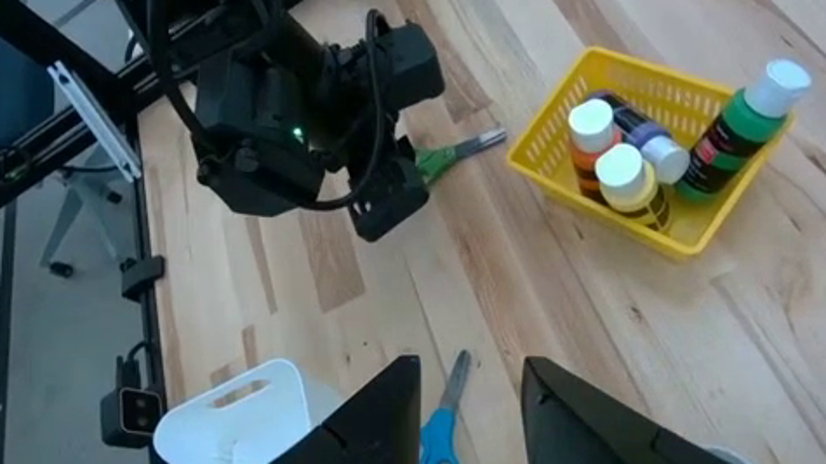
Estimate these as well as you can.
Compute the distance between the fingertips and the basket near x=675, y=98. Use mm. Reply in plain English.
Answer: Around 366mm, I'd say.
Figure out whether the green bottle near x=750, y=122 lies left or right of the hand. Reply in plain English.
Answer: That's right.
Report the green bottle near x=750, y=122's offset above or below the gripper's aim line in the gripper frame. Use mm. Reply in plain English.
Answer: Move 27mm up.
